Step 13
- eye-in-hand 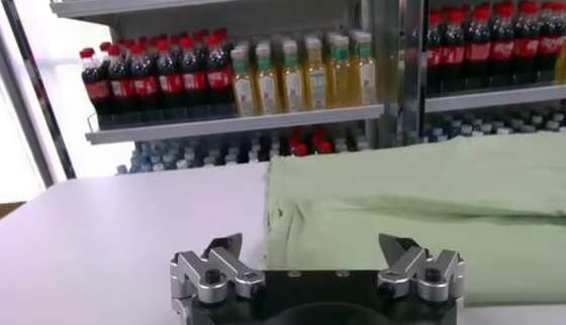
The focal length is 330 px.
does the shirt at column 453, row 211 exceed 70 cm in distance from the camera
no

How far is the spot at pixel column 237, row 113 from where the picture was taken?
approximately 102.2 cm

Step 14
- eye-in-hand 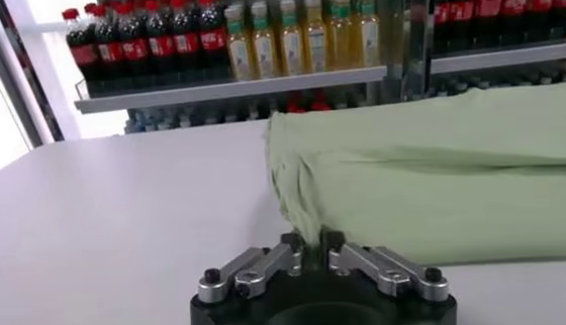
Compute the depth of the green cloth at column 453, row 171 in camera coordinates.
approximately 28.9 cm

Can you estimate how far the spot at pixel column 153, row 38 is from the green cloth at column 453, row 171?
approximately 86.8 cm

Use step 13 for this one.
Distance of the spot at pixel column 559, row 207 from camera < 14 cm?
no

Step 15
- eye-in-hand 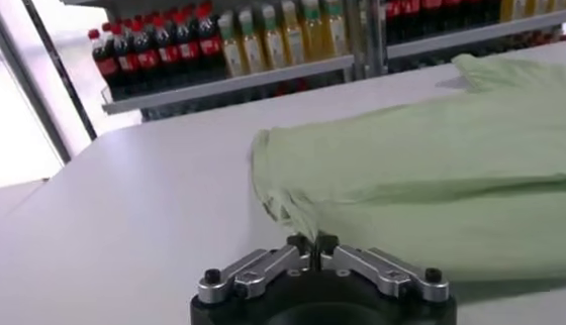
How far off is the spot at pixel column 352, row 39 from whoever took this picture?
approximately 110.3 cm

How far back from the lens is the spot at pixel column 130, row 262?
approximately 31.9 cm

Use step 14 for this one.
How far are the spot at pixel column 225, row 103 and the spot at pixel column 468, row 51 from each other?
approximately 80.1 cm

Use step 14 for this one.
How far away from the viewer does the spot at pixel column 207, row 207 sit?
approximately 28.6 cm

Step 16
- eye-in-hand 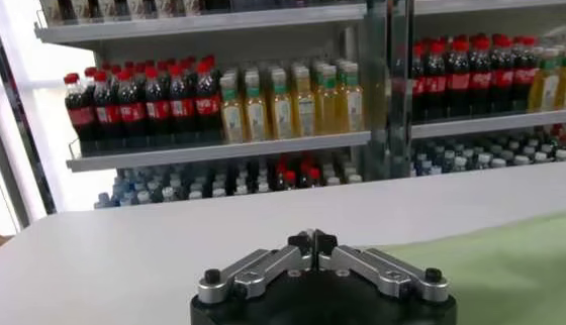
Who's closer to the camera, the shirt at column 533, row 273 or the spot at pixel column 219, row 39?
the shirt at column 533, row 273

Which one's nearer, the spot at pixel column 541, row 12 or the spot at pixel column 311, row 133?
the spot at pixel column 311, row 133

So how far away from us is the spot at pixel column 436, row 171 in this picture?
approximately 107.1 cm

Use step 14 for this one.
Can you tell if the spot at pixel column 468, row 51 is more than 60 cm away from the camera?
yes

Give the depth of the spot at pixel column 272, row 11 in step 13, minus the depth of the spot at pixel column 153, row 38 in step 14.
30.7 cm

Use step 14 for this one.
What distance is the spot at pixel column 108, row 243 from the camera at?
approximately 25.8 cm

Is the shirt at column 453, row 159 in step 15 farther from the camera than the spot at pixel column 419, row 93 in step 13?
no

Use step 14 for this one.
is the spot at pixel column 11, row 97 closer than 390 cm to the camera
yes

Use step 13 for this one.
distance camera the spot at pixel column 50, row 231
approximately 36.3 cm

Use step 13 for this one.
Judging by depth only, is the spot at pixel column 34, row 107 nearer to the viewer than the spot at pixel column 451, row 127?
no

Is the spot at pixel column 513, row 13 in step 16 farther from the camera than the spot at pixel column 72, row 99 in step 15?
yes

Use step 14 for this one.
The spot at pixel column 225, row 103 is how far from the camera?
approximately 122.3 cm

